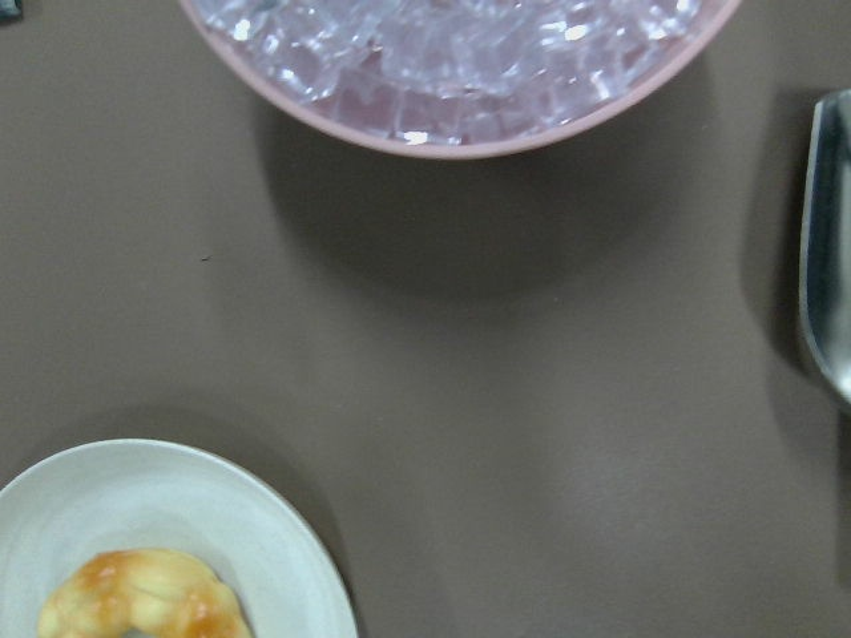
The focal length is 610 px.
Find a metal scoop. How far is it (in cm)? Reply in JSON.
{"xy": [826, 231], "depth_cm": 23.8}
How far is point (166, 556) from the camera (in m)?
0.292
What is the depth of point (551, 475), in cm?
28.5
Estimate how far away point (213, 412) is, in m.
0.300
